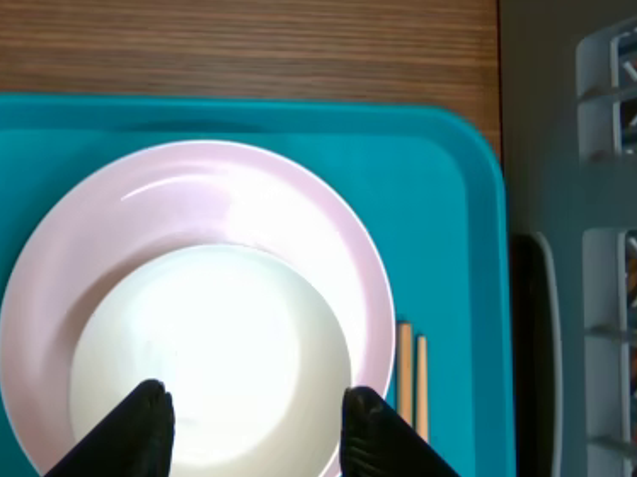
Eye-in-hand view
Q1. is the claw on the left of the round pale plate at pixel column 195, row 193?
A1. no

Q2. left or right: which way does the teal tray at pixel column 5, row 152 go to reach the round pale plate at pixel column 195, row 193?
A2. right

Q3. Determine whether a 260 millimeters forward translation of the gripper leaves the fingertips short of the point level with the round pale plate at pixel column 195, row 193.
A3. no

